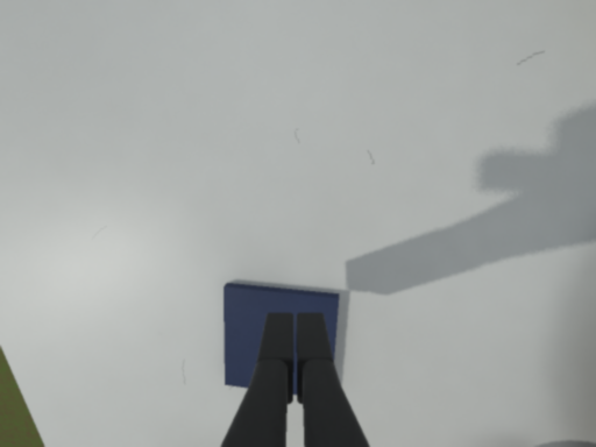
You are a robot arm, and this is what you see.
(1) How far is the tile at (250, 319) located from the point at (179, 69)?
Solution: roughly 4.1in
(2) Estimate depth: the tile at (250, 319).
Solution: roughly 5.4in
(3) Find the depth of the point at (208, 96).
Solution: roughly 4.8in
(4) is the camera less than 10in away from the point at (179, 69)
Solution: yes
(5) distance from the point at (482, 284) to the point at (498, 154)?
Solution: roughly 2.0in
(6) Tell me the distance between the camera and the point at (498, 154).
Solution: roughly 4.5in
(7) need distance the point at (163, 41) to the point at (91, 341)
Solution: roughly 5.6in
